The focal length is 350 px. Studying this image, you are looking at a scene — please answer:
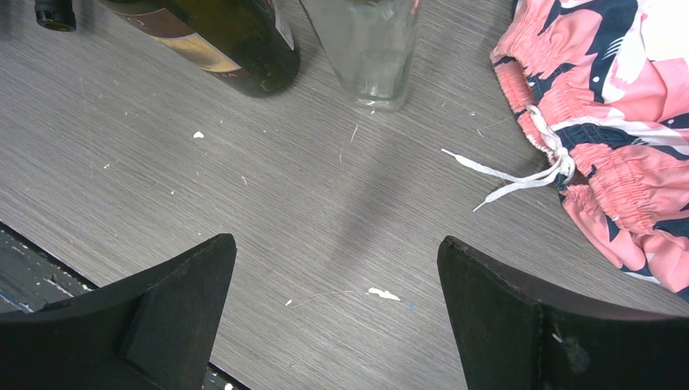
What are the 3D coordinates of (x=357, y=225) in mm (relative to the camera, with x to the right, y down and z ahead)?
(16, 24, 324)

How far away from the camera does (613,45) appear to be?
252 mm

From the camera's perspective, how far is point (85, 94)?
36.1 cm

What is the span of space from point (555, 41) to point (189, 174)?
0.332m

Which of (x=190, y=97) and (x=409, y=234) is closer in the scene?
(x=409, y=234)

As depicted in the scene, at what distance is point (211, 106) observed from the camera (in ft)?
1.120

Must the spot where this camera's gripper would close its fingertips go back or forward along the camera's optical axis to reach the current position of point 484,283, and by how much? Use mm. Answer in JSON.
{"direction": "back", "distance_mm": 48}

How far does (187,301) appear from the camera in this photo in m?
0.104

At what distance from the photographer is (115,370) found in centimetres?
7.2

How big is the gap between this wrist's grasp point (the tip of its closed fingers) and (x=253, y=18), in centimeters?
15.5

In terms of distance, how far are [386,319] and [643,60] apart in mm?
285

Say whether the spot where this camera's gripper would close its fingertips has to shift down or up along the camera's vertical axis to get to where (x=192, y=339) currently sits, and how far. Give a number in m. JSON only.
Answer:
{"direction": "down", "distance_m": 0.025}

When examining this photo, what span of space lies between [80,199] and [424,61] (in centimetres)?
37.2

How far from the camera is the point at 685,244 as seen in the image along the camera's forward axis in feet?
0.715

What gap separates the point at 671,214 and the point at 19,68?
59.0 centimetres

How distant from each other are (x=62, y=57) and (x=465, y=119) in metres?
0.412

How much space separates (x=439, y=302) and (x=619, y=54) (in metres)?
0.237

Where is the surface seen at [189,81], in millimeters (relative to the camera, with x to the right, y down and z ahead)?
(-148, -116, 344)

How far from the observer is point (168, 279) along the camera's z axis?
0.308ft

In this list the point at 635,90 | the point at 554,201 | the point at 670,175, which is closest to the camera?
the point at 670,175

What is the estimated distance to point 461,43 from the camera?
1.007 ft

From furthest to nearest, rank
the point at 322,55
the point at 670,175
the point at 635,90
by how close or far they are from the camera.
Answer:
the point at 322,55 → the point at 635,90 → the point at 670,175

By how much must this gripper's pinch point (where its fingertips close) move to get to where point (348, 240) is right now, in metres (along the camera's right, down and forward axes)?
(0.010, 0.020, 0.176)

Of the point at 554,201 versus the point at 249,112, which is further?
the point at 249,112

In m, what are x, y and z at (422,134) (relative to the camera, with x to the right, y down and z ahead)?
(0.073, -0.058, 0.314)

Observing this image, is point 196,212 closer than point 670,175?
No

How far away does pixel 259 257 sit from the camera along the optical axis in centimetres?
33.8
